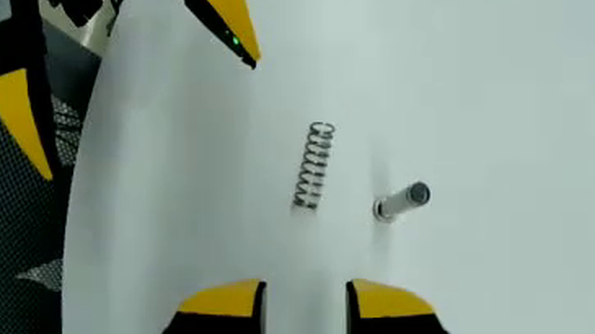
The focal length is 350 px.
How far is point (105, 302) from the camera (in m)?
0.17
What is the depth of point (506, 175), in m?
0.22
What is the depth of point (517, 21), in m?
0.27
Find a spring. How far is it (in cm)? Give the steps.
Pixel: (321, 132)
Opposite edges: (304, 208), (324, 122)
Span in pixels = sqrt((324 - 304)**2 + (208 - 122)**2) = 88 px
Physical span ~ 5.6 cm
Depth = focal length * physical span / span in pixels = 350 * 5.6 / 88 = 22.3 cm
